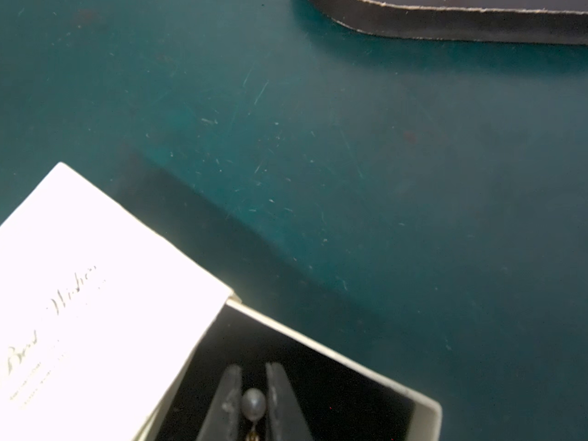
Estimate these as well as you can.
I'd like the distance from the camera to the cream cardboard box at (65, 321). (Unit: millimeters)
Its depth is about 88mm.
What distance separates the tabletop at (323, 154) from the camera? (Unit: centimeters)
The tabletop at (323, 154) sits about 15.9cm away.
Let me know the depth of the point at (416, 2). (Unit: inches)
I'd say 6.8in.
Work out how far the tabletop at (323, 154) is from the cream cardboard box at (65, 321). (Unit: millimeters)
It's about 127mm.
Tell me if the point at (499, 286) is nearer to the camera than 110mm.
no
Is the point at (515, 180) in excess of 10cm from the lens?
yes
